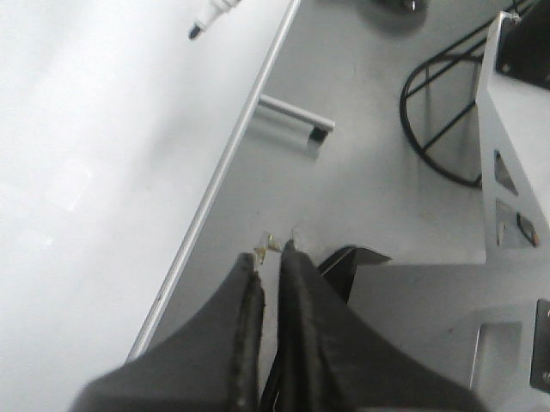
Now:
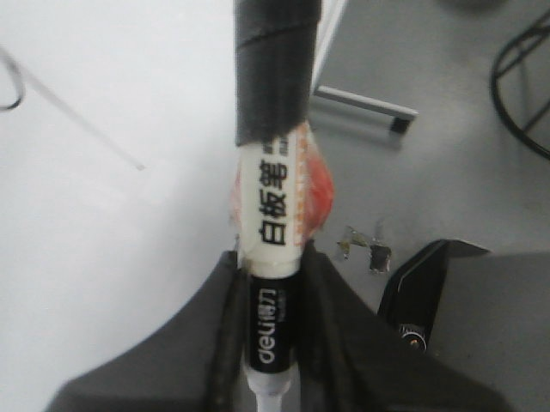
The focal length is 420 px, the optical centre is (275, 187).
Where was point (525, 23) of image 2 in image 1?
[432, 50]
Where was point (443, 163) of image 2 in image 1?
[355, 173]
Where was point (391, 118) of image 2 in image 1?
[311, 127]
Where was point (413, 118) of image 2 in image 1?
[330, 129]
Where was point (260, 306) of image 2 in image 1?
moved
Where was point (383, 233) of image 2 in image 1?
[297, 239]
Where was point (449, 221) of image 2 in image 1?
[357, 228]
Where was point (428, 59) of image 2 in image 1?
[347, 73]
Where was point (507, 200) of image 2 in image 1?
[407, 211]
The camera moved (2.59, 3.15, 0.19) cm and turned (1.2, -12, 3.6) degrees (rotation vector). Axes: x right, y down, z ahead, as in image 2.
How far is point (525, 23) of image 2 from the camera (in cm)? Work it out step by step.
Match in image 1: (432, 50)
Lens distortion: small
Corrected for the turn = (432, 50) rotated by (-1.2, 12, -3.6) degrees = (531, 32)
Shift in y = 32 - 23 = 9 px, too small to triangulate
Depth ~ 145.8 cm
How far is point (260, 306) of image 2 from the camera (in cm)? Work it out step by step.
Match in image 1: it moved, so can't triangulate
Depth ~ 11.3 cm
